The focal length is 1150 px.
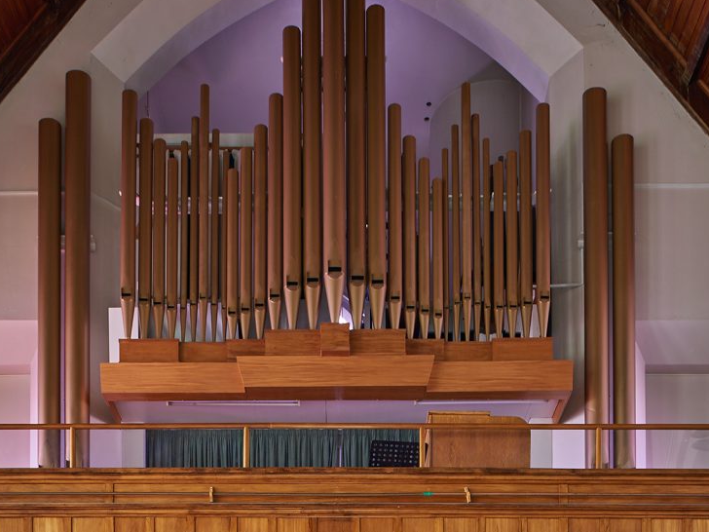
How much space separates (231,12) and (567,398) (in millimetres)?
3602

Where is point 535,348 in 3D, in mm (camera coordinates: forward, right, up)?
(7063, 1096, -499)

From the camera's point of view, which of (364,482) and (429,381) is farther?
(429,381)

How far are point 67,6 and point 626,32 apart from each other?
12.3ft

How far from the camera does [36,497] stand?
535 centimetres

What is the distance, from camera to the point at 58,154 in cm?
737

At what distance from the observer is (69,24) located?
7.65 metres

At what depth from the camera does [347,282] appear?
7.11m

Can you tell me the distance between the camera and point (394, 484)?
17.8 ft

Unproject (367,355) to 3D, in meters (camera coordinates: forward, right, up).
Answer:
(6.88, 0.08, -0.53)

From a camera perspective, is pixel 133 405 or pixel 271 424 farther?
pixel 133 405

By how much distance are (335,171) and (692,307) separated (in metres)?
2.45

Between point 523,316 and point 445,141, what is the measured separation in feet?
9.75

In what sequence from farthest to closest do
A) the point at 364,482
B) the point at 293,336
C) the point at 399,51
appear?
1. the point at 399,51
2. the point at 293,336
3. the point at 364,482

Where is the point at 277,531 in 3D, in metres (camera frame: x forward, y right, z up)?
(5.36, -0.36, -1.23)

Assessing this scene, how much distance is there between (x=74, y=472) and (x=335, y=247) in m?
2.28

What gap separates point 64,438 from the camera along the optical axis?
7048 mm

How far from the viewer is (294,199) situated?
714 centimetres

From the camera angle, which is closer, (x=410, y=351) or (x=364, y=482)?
(x=364, y=482)

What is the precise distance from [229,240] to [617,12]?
119 inches

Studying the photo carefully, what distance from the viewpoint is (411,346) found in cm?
704

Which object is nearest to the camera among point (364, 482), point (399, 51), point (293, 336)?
point (364, 482)

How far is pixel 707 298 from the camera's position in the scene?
24.5ft
